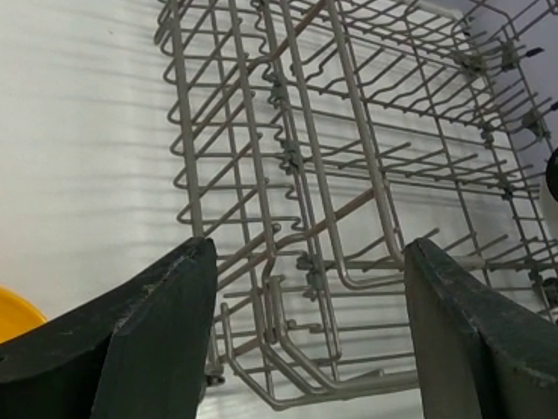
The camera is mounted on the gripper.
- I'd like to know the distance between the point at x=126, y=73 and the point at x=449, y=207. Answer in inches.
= 14.3
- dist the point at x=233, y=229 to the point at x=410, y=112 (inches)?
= 11.3
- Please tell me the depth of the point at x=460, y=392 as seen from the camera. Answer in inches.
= 3.5
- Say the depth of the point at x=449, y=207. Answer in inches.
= 25.3
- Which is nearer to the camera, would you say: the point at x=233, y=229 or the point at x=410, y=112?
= point at x=233, y=229
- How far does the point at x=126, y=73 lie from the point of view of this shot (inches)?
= 20.1
